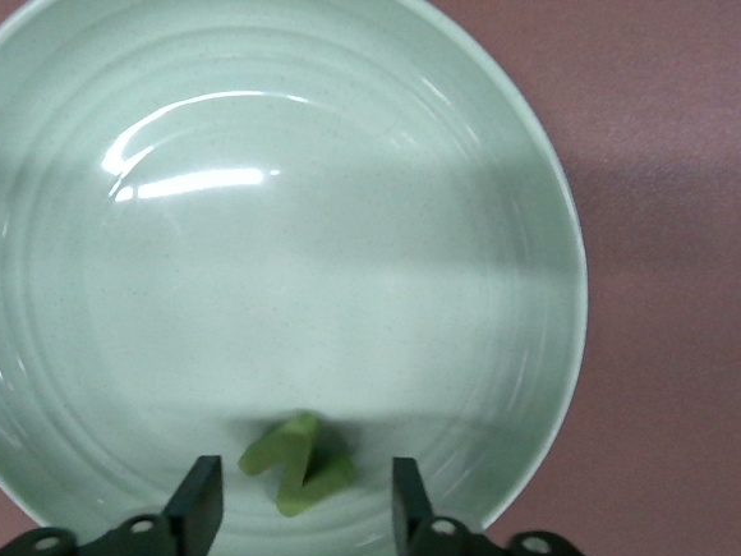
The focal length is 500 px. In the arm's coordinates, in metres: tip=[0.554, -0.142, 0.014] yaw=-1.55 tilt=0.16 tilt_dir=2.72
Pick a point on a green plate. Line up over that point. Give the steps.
Green plate: at (244, 256)
Where the gripper would land: (308, 483)
Gap right in the image ≈ -0.019 m
Gap up in the image ≈ 0.079 m
Image right, in the arm's axes = (cos(yaw), sin(yaw)) = (cos(-1.55), sin(-1.55)) = (0.021, -1.000)
Image up, in the arm's axes = (-sin(yaw), cos(yaw)) = (1.000, 0.021)
Move = gap right × image right + gap up × image up = -0.019 × (0.021, -1.000) + 0.079 × (1.000, 0.021) = (0.079, 0.021) m
New position = tip + move = (0.554, -0.142) + (0.079, 0.021) = (0.633, -0.121) m
Length of the move = √(0.079² + 0.021²) = 0.082 m
Already lined up (within 0.02 m)? 0.082 ≥ 0.02, so no
